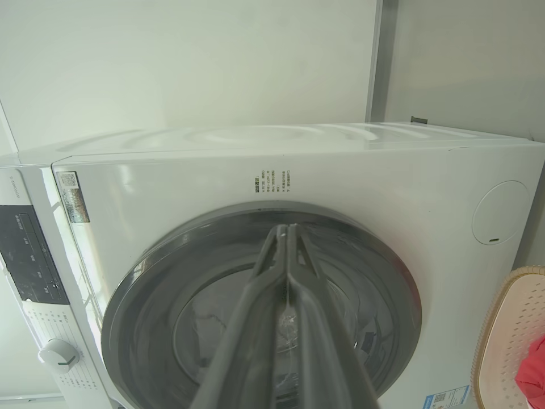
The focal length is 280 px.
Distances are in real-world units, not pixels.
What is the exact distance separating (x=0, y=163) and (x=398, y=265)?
0.569 metres

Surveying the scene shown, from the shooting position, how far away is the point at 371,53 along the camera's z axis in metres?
0.915

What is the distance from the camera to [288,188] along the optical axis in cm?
39.1

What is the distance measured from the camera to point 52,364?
48.7 centimetres

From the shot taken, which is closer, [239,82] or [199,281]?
[199,281]

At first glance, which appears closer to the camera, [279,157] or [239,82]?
[279,157]

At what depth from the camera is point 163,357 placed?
450 millimetres

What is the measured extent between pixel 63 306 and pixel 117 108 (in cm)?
68.3

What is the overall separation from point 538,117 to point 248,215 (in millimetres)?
514

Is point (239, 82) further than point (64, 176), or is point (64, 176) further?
point (239, 82)

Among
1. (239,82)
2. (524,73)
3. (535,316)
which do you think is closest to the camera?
(535,316)

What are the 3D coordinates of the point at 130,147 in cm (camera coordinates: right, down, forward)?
(-22.3, -8.9, 47.2)

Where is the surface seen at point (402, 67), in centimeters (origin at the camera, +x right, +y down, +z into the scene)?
(41.4, -43.8, 88.7)

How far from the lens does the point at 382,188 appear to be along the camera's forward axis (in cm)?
39.9

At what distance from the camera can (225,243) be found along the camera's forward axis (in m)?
0.388

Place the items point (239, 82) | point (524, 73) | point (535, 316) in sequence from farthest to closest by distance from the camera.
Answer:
1. point (239, 82)
2. point (524, 73)
3. point (535, 316)

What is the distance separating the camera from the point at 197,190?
38.6cm

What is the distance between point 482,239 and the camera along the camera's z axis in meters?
0.433

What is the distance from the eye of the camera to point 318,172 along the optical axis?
0.388 meters

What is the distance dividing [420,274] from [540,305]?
0.169 m

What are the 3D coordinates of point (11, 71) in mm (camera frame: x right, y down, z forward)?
(-759, -386, 880)

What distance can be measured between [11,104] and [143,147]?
0.768 meters

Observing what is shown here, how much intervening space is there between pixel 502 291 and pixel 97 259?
0.568m
